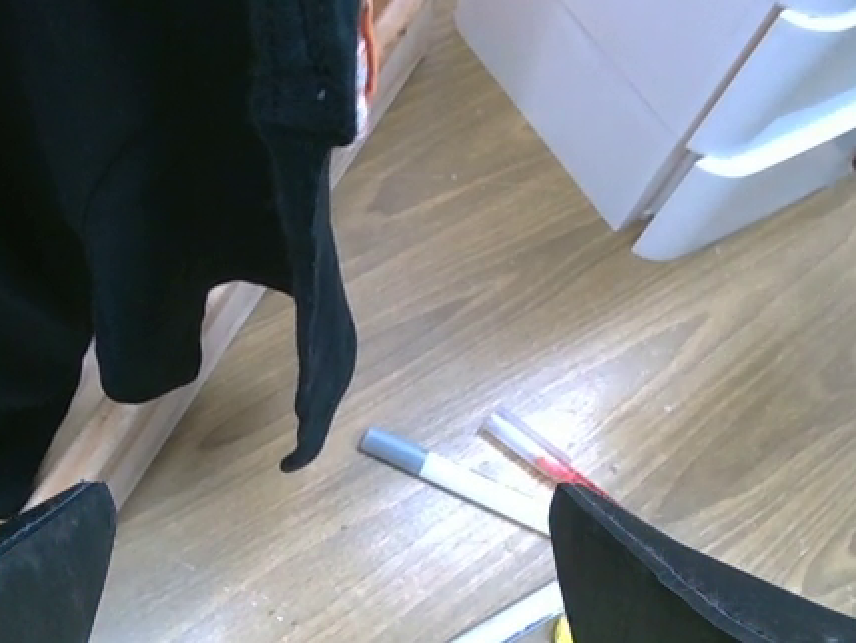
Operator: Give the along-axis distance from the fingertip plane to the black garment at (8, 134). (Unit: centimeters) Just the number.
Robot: 9.7
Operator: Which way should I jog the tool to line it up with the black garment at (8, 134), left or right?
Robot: left
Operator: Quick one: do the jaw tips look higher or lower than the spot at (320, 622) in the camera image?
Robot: higher
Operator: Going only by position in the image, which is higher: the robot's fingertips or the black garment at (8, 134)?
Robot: the black garment at (8, 134)
